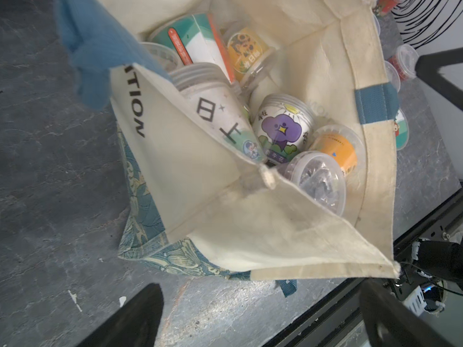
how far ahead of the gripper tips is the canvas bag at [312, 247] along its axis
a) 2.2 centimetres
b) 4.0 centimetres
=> b) 4.0 centimetres
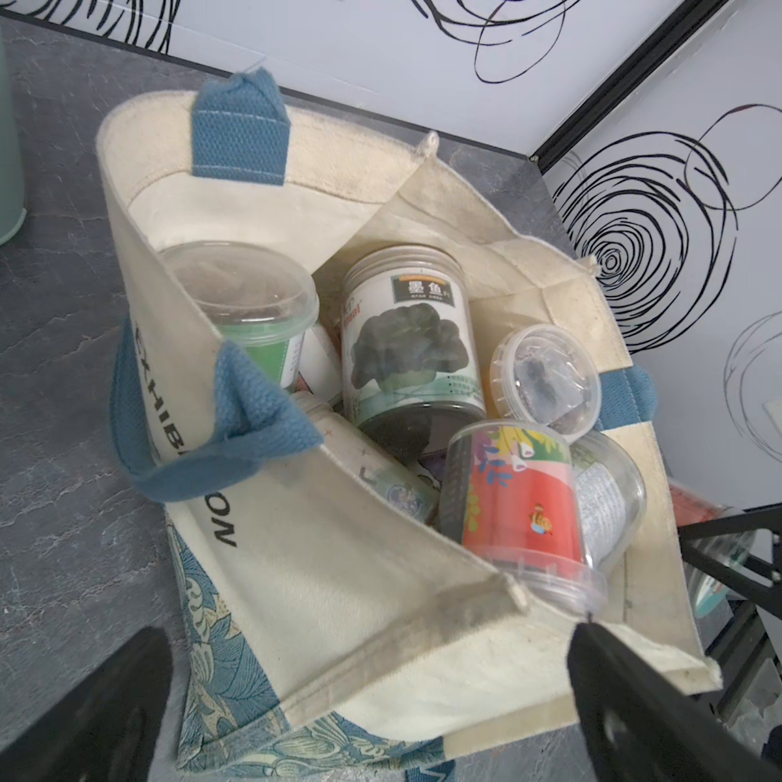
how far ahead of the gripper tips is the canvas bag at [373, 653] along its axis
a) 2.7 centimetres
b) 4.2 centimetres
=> b) 4.2 centimetres
